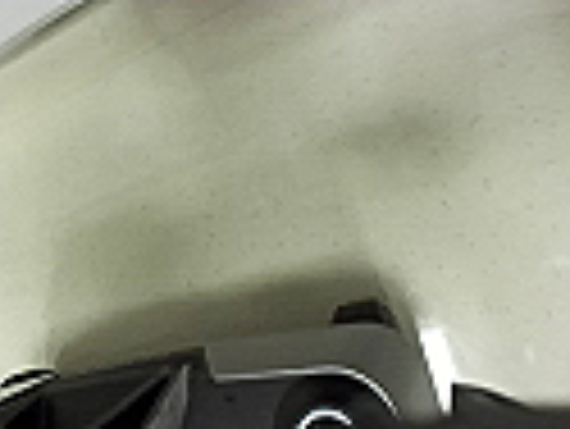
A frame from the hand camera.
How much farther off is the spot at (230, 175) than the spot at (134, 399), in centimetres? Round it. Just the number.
58
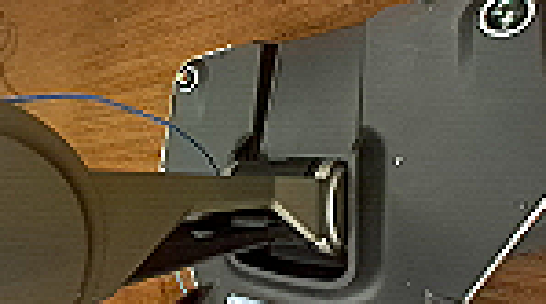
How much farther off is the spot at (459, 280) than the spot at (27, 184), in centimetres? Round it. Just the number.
25
